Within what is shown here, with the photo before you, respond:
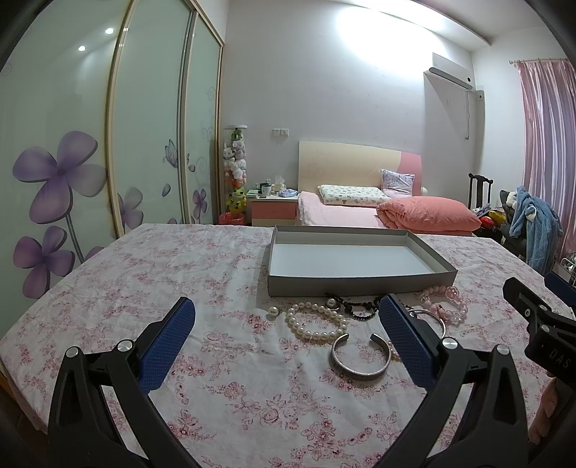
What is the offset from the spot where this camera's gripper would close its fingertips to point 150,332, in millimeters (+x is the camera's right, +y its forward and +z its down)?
(-55, -60, 5)

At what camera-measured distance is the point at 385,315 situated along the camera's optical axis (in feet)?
0.322

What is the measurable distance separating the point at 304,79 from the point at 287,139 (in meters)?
0.721

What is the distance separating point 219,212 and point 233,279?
2.230 m

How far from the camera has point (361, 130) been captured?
2.148 metres

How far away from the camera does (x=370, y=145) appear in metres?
2.206

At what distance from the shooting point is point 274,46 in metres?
1.806

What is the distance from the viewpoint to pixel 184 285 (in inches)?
12.36

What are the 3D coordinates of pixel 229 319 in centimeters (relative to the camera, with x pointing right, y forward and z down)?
(-7.1, 25.4, 10.5)

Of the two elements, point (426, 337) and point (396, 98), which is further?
point (396, 98)

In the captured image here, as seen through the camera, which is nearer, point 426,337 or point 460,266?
point 426,337

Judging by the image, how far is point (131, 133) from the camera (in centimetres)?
84.4

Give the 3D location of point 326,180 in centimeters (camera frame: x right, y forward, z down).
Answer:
(41.8, 227.7, -56.0)

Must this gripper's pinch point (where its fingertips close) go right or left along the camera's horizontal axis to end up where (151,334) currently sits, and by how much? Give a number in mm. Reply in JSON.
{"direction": "left", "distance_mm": 53}

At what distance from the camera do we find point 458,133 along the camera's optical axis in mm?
2072

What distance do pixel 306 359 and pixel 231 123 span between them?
2408 millimetres

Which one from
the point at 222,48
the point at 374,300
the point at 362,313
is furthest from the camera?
the point at 222,48

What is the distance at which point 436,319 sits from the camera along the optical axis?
0.243 m

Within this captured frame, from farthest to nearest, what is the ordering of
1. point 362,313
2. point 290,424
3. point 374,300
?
1. point 374,300
2. point 362,313
3. point 290,424

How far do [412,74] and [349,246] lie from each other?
2773mm

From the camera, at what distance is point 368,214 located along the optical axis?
1.764 m

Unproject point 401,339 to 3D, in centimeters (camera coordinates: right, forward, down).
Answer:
(5.0, 7.9, 4.6)

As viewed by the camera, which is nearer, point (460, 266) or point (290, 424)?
point (290, 424)

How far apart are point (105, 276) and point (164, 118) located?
125.7cm

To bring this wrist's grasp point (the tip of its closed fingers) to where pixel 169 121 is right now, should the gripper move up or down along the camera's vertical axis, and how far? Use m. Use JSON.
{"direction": "up", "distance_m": 0.797}

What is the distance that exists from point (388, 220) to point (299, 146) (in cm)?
121.4

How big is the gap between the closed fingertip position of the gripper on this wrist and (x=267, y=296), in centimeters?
18.5
